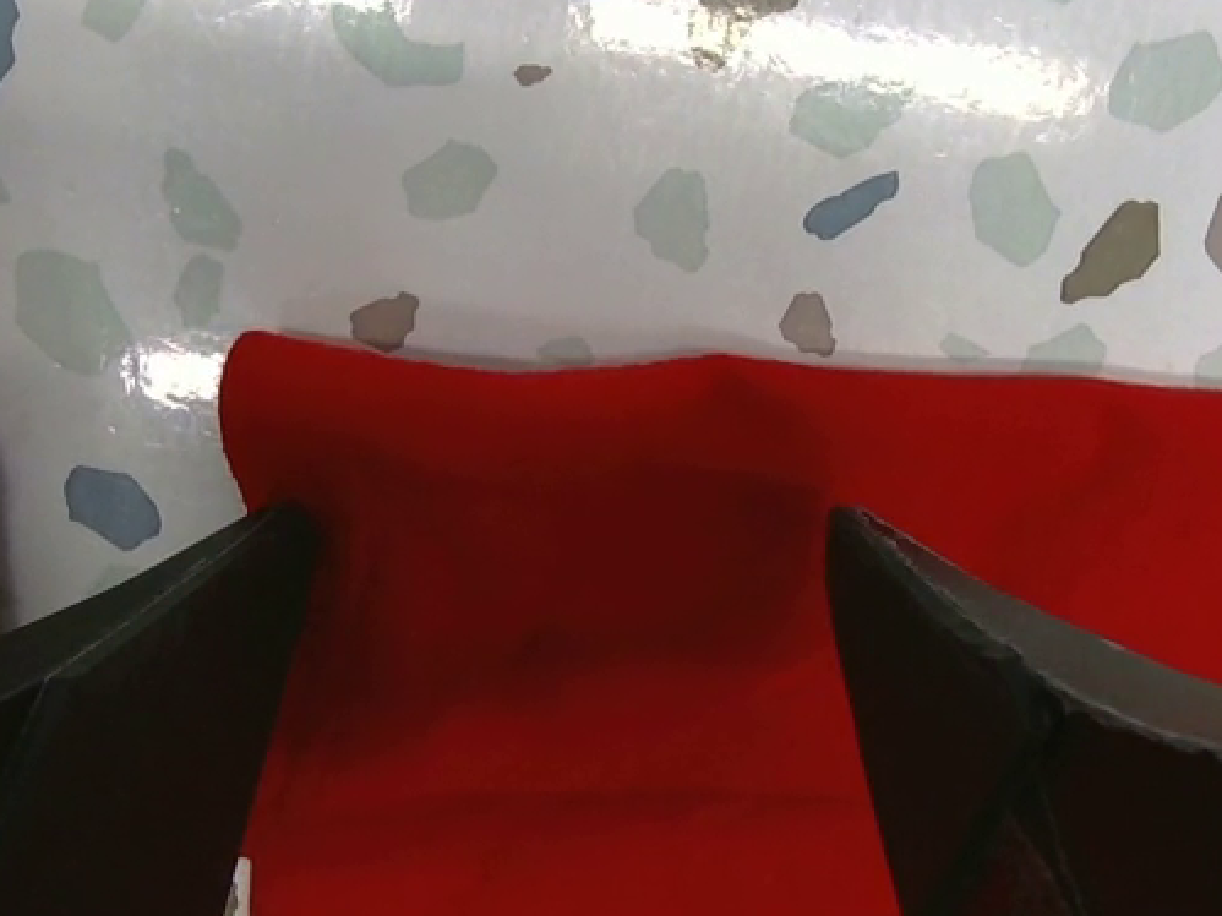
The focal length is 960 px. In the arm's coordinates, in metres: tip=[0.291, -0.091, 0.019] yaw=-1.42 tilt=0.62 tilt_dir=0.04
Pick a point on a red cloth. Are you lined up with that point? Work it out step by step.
Red cloth: at (601, 581)
Going straight down, the gripper lands at: (561, 509)
Offset right in the picture ≈ 0.006 m
Offset up in the picture ≈ -0.013 m
Picture right, in the arm's axes = (cos(yaw), sin(yaw)) = (cos(-1.42), sin(-1.42)) = (0.150, -0.989)
Picture up, in the arm's axes = (-sin(yaw), cos(yaw)) = (0.989, 0.150)
Move = offset right × picture right + offset up × picture up = 0.006 × (0.150, -0.989) + (-0.013) × (0.989, 0.150) = (-0.012, -0.008) m
Target = tip + move = (0.291, -0.091) + (-0.012, -0.008) = (0.279, -0.099) m
Length of the move = √((-0.012)² + (-0.008)²) = 0.014 m
Lined up (within 0.02 m)? 0.014 < 0.02, so yes
